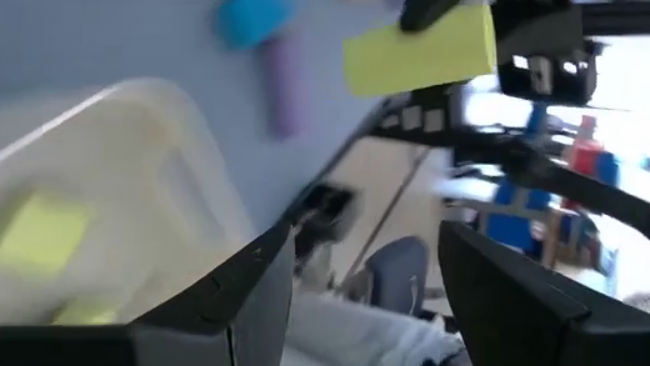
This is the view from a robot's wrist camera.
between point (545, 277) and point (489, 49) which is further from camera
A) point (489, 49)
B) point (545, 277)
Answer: A
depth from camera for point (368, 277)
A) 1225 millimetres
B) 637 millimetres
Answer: A
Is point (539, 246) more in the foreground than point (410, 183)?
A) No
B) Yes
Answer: A
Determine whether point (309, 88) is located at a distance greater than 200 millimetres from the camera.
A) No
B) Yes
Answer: B
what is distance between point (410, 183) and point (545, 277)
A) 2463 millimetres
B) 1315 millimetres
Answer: A
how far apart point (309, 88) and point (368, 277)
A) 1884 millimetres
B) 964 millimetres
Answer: B
